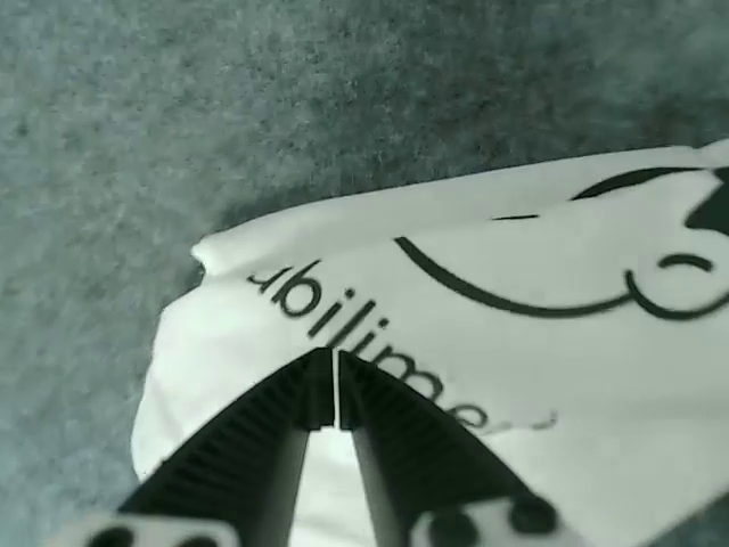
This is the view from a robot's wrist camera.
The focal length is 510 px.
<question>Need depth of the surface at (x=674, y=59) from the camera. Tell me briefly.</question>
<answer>6.0 inches.</answer>
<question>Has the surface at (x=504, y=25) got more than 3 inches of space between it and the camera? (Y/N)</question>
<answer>Y</answer>
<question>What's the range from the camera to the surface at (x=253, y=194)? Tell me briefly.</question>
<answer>About 7.2 inches from the camera.</answer>
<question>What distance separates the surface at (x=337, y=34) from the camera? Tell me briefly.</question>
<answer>Estimated at 6.7 inches.</answer>
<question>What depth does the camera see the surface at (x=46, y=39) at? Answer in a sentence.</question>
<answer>It's 7.4 inches away.</answer>
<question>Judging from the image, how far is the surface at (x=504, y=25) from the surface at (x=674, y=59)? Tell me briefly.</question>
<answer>Estimated: 2.0 inches.</answer>
